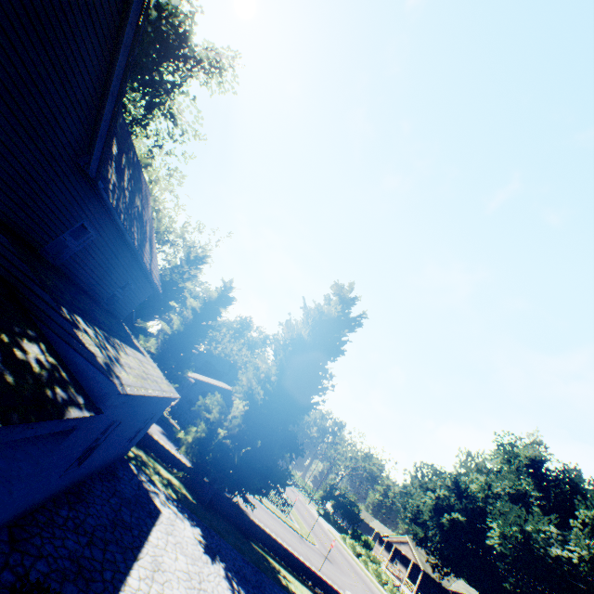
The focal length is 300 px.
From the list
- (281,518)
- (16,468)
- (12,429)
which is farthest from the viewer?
(281,518)

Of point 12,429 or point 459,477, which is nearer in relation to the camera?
point 12,429

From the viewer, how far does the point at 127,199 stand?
11828 millimetres

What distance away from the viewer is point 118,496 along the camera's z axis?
10617mm

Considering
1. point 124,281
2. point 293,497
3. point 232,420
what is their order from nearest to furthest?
point 124,281, point 232,420, point 293,497

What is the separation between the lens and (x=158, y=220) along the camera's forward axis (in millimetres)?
24125

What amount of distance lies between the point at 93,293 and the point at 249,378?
9.37 m

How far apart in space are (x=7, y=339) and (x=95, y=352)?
6.31 ft

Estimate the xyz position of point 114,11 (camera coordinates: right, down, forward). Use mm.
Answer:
(-3812, -5965, 6207)

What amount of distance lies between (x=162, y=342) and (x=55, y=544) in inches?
1122

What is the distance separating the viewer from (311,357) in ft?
61.5

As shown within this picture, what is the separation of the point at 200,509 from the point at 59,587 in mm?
10678

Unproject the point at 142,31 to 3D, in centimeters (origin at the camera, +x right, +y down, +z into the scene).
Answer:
(-334, -575, 642)

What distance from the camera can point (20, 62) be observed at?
18.1 feet

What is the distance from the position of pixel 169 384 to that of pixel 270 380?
19.3 ft

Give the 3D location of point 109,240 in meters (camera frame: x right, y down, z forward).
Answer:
(-6.87, -2.06, 10.91)

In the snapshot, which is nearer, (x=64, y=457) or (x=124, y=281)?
(x=64, y=457)

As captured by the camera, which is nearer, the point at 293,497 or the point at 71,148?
the point at 71,148

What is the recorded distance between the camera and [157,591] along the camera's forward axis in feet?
25.8

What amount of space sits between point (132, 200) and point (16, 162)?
20.7 feet

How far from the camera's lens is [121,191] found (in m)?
10.9

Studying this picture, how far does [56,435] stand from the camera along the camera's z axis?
18.8 ft

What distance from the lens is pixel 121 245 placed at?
11.6 m
